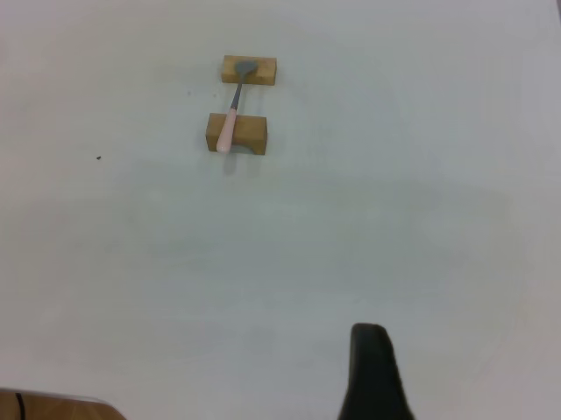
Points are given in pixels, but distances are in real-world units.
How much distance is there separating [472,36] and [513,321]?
0.357 meters

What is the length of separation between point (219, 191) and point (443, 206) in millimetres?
227

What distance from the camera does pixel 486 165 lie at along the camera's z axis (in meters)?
0.563

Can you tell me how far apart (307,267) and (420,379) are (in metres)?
0.138

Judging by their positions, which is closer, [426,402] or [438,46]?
[426,402]

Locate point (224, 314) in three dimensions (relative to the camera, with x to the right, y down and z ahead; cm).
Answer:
(-4.6, 9.1, 48.2)

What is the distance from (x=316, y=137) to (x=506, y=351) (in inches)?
10.96

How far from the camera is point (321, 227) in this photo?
1.725 feet

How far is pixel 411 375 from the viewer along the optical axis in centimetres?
45.8

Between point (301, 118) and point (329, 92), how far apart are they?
0.164 feet

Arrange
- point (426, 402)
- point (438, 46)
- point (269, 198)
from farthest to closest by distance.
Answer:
1. point (438, 46)
2. point (269, 198)
3. point (426, 402)

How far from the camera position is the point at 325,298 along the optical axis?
0.490m

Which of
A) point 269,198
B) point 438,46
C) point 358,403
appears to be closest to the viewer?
point 358,403

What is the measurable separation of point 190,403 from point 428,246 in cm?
26.2

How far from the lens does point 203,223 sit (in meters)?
0.526

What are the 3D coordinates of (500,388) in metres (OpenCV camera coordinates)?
(0.190, 0.148, 0.454)

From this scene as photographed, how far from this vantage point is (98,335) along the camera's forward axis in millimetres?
471

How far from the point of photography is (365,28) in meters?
0.656

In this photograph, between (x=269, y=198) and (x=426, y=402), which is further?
(x=269, y=198)

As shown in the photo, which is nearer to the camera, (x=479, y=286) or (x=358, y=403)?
(x=358, y=403)

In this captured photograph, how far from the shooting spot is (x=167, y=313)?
482 millimetres

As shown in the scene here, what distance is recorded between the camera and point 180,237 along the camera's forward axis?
51.8 centimetres

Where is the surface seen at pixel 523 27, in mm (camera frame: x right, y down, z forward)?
(305, -231, 662)
